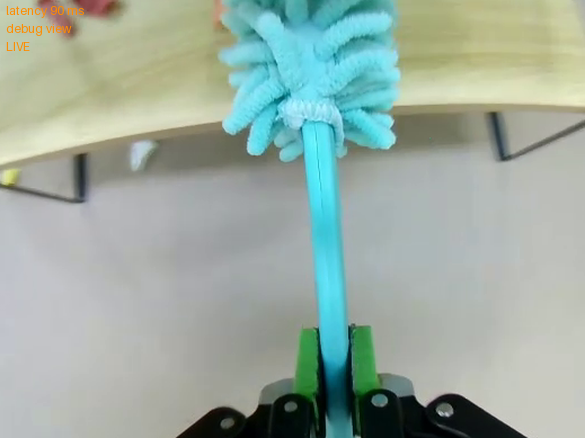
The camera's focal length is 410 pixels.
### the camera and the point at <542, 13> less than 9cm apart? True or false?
false

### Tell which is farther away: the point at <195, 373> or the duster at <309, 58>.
point at <195, 373>

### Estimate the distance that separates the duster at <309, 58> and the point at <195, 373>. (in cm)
30

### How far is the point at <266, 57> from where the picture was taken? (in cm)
14

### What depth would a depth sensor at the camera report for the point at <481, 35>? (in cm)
19

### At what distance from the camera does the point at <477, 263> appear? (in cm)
34

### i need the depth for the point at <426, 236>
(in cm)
35

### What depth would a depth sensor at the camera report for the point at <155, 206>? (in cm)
35

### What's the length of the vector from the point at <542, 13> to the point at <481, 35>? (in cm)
5

